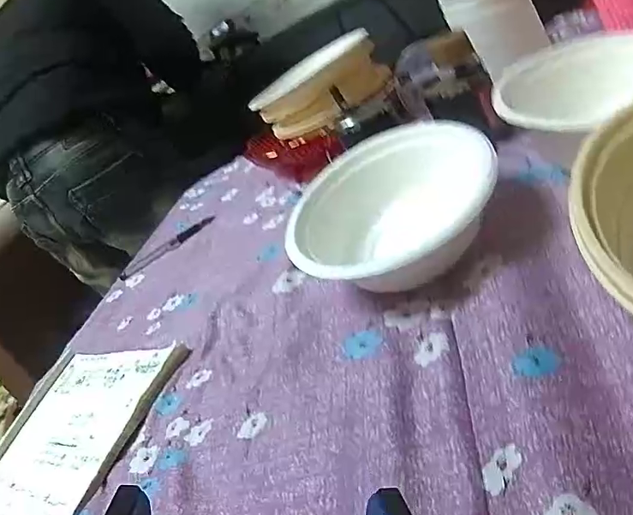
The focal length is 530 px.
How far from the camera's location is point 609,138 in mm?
200

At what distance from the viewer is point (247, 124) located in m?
1.576

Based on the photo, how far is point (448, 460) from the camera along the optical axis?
18.6 centimetres

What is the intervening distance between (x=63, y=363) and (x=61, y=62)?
25.95 inches

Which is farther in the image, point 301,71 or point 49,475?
point 301,71

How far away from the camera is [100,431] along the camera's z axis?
33.7cm

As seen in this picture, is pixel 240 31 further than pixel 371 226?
Yes

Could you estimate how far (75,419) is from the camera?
0.377 m

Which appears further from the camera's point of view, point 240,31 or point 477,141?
point 240,31

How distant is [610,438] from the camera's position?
0.156m

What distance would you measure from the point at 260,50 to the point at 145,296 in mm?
1218

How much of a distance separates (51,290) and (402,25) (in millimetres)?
1231

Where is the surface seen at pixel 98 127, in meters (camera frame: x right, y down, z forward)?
(-0.379, -0.249, 0.876)

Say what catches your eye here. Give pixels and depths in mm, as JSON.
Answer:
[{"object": "round white foam bowl", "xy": [391, 203], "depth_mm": 349}]

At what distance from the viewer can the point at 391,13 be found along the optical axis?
1338 millimetres

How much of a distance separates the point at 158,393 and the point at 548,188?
28.8 centimetres

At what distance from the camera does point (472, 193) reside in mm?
258

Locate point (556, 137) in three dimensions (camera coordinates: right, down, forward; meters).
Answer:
(0.133, -0.072, 0.269)
